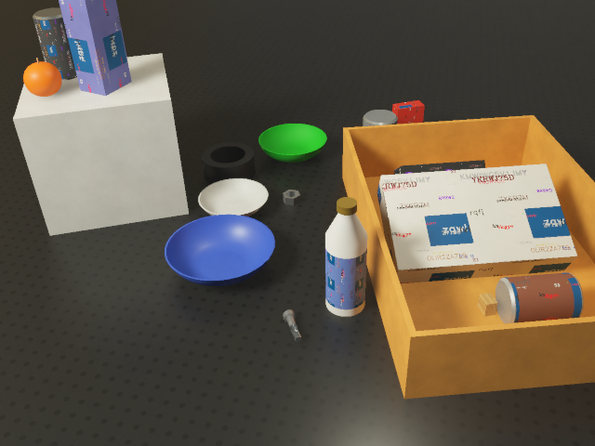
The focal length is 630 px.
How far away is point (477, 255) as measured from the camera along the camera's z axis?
40.48 inches

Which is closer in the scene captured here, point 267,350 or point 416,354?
point 416,354

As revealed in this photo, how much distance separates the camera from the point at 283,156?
4.509ft

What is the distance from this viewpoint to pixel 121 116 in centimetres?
112.0

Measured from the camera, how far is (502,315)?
974 millimetres

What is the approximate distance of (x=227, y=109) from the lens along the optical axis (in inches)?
65.79

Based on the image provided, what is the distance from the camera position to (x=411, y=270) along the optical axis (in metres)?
1.022

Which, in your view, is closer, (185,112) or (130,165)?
(130,165)

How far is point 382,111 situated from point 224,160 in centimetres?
36.7

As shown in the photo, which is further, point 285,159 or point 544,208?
point 285,159

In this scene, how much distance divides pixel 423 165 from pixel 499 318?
0.312 meters

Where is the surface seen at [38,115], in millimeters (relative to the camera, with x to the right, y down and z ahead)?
(-447, -185, 1086)

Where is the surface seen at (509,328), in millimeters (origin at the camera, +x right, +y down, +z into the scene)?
(272, 136, 809)

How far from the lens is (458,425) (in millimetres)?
833

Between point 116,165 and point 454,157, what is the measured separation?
2.277ft

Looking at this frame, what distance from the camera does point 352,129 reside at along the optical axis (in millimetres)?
1287

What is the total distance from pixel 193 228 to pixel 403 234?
0.384m
